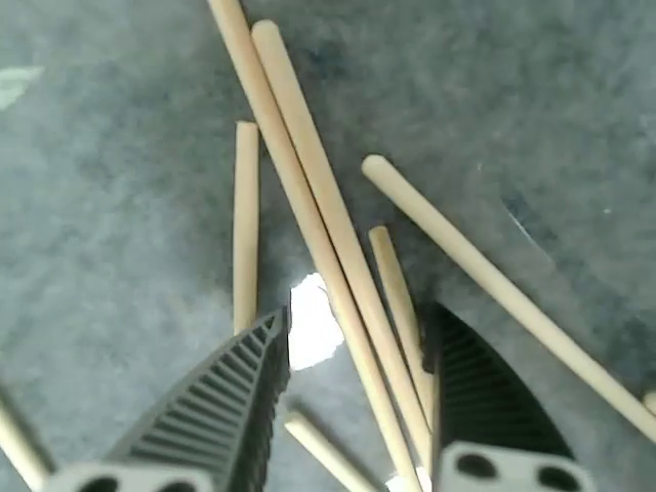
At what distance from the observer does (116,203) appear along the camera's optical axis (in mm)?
111

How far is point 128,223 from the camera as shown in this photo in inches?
4.47

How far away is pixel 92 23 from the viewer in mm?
97

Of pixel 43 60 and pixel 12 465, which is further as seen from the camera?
pixel 12 465

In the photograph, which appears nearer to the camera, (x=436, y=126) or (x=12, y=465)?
(x=436, y=126)

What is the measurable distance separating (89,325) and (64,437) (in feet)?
0.138

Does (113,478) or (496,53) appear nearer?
(113,478)

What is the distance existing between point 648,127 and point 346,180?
0.070m

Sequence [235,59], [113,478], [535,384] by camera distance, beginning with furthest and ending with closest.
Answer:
[535,384] > [235,59] > [113,478]

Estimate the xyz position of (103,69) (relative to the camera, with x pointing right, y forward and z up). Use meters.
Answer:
(-0.048, 0.100, 0.038)

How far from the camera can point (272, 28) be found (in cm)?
9.6

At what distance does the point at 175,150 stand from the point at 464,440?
0.085 meters

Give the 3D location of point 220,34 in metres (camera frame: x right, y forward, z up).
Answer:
(-0.022, 0.098, 0.044)

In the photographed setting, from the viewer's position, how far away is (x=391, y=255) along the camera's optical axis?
4.59 inches

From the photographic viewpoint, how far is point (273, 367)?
0.107m

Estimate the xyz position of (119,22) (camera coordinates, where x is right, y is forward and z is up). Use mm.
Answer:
(-43, 97, 47)

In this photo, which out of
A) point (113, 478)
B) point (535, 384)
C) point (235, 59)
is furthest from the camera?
point (535, 384)

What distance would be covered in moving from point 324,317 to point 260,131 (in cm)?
5.1

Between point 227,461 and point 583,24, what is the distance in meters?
0.111

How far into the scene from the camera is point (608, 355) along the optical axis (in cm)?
13.1

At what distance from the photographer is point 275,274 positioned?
0.391 feet

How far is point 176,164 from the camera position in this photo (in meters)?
0.108

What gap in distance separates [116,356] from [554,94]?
128 millimetres
